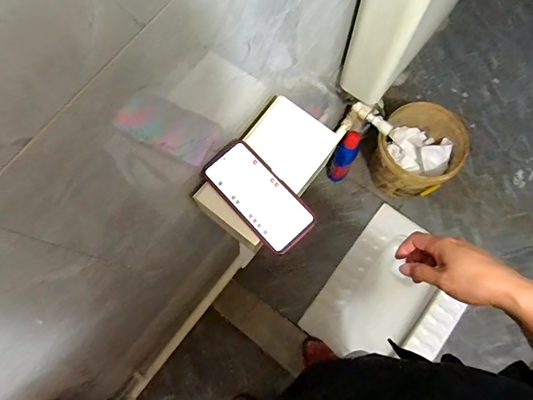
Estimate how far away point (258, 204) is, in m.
0.558
